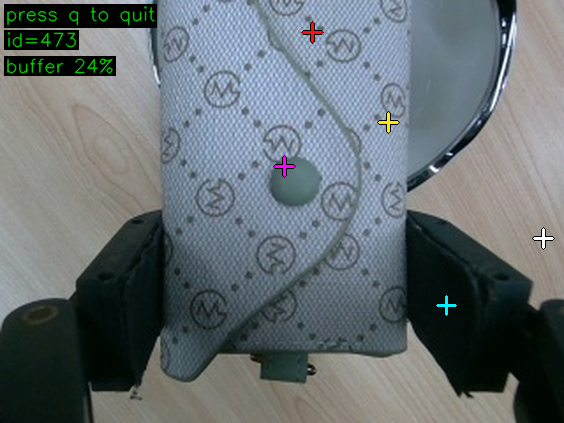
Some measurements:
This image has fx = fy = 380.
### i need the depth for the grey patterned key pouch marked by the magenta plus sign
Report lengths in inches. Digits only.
3.3

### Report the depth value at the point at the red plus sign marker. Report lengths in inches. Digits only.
3.3

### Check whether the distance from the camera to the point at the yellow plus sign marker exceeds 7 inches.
no

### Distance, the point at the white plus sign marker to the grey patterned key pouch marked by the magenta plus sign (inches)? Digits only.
10.2

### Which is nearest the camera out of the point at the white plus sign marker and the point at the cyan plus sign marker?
point at the cyan plus sign marker

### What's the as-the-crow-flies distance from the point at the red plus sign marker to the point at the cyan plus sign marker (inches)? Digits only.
2.5

